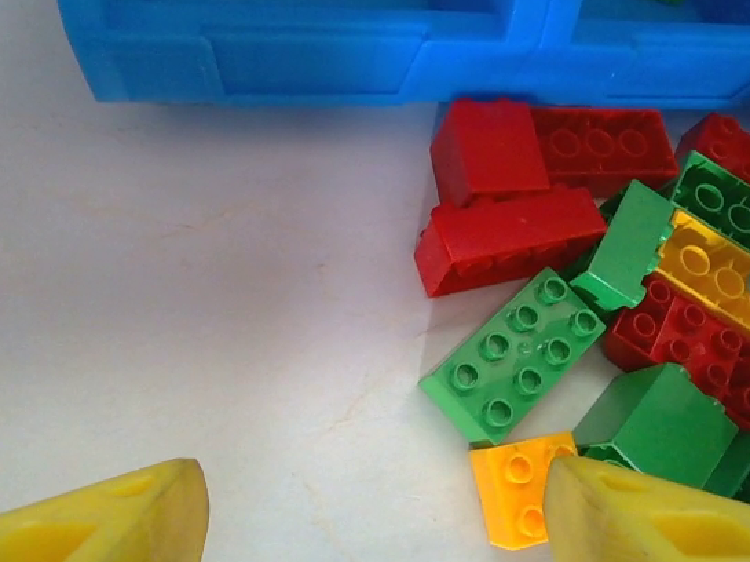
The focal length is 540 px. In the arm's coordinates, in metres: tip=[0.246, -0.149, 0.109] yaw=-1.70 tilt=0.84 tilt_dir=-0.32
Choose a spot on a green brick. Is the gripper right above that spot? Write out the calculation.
Green brick: at (706, 189)
Where the gripper would land: (317, 489)
Offset right in the image ≈ 0.160 m
Offset up in the image ≈ 0.117 m
Image right, in the arm's axes = (cos(yaw), sin(yaw)) = (cos(-1.70), sin(-1.70)) = (-0.129, -0.992)
Image up, in the arm's axes = (-sin(yaw), cos(yaw)) = (0.992, -0.129)
Move = offset right * image right + offset up * image up = 0.160 * (-0.129, -0.992) + 0.117 * (0.992, -0.129) = (0.095, -0.174) m
New position = tip + move = (0.246, -0.149) + (0.095, -0.174) = (0.341, -0.323) m
Length of the move = sqrt(0.095^2 + (-0.174)^2) = 0.198 m
Lined up (within 0.02 m)? 0.198 >= 0.02, so no
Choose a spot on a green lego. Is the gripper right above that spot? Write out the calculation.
Green lego: at (490, 382)
Where the gripper would land: (317, 489)
Offset right in the image ≈ 0.056 m
Offset up in the image ≈ 0.034 m
Image right, in the arm's axes = (cos(yaw), sin(yaw)) = (cos(-1.70), sin(-1.70)) = (-0.129, -0.992)
Image up, in the arm's axes = (-sin(yaw), cos(yaw)) = (0.992, -0.129)
Move = offset right * image right + offset up * image up = 0.056 * (-0.129, -0.992) + 0.034 * (0.992, -0.129) = (0.027, -0.060) m
New position = tip + move = (0.246, -0.149) + (0.027, -0.060) = (0.273, -0.209) m
Length of the move = sqrt(0.027^2 + (-0.060)^2) = 0.066 m
Lined up (within 0.02 m)? 0.066 >= 0.02, so no
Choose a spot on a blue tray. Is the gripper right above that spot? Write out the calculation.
Blue tray: at (178, 29)
Where the gripper would land: (317, 489)
Offset right in the image ≈ -0.052 m
Offset up in the image ≈ 0.130 m
Image right, in the arm's axes = (cos(yaw), sin(yaw)) = (cos(-1.70), sin(-1.70)) = (-0.129, -0.992)
Image up, in the arm's axes = (-sin(yaw), cos(yaw)) = (0.992, -0.129)
Move = offset right * image right + offset up * image up = -0.052 * (-0.129, -0.992) + 0.130 * (0.992, -0.129) = (0.136, 0.035) m
New position = tip + move = (0.246, -0.149) + (0.136, 0.035) = (0.382, -0.114) m
Length of the move = sqrt(0.136^2 + 0.035^2) = 0.140 m
Lined up (within 0.02 m)? 0.140 >= 0.02, so no
